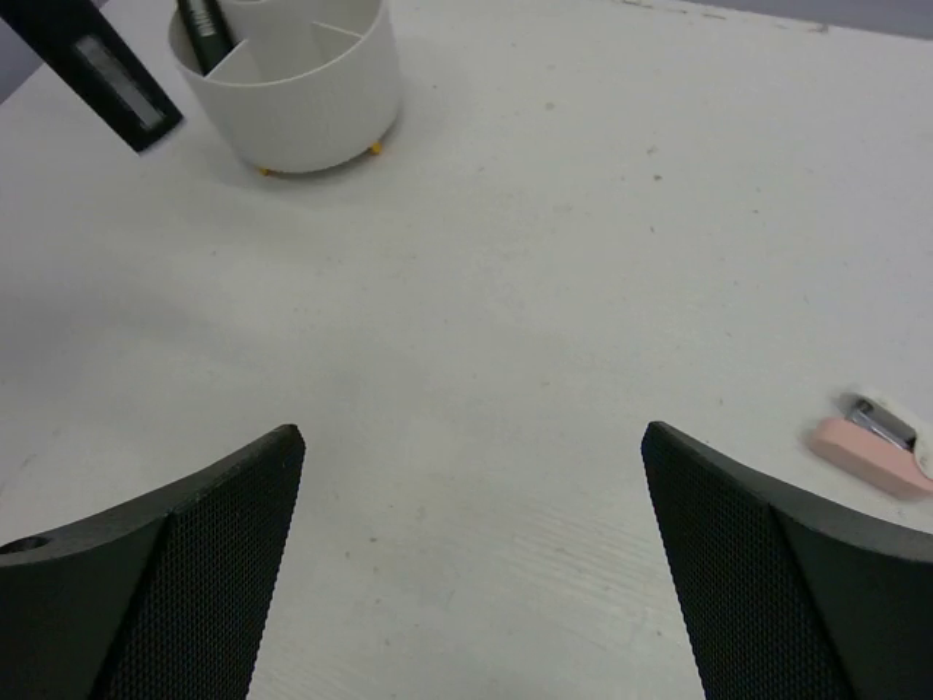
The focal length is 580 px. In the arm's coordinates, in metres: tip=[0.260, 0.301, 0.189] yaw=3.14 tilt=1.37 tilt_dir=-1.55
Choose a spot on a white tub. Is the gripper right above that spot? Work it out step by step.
White tub: at (299, 88)
Going straight down, the gripper lands at: (511, 548)
Gap right in the picture: about -0.119 m
Gap up in the picture: about 0.261 m
Picture right, in the arm's axes = (cos(yaw), sin(yaw)) = (cos(3.14), sin(3.14)) = (-1.000, 0.002)
Picture up, in the arm's axes = (-sin(yaw), cos(yaw)) = (-0.002, -1.000)
Move = gap right * picture right + gap up * picture up = -0.119 * (-1.000, 0.002) + 0.261 * (-0.002, -1.000) = (0.118, -0.261) m
New position = tip + move = (0.260, 0.301) + (0.118, -0.261) = (0.378, 0.040) m
Distance to move = sqrt(0.118^2 + (-0.261)^2) = 0.286 m
Lined up (within 0.02 m)? 0.286 >= 0.02, so no
